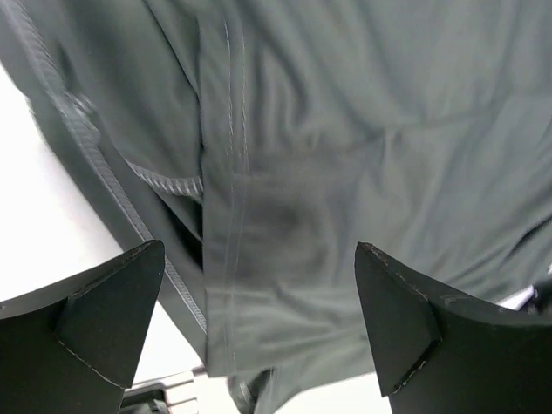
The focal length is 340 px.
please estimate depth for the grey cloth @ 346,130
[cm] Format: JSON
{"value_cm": 19.2}
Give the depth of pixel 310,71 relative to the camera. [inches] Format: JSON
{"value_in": 6.5}
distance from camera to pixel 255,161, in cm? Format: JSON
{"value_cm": 18.3}
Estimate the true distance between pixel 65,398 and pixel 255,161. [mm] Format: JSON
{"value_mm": 131}
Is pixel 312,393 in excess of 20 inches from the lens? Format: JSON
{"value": false}
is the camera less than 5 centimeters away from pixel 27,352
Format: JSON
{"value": false}
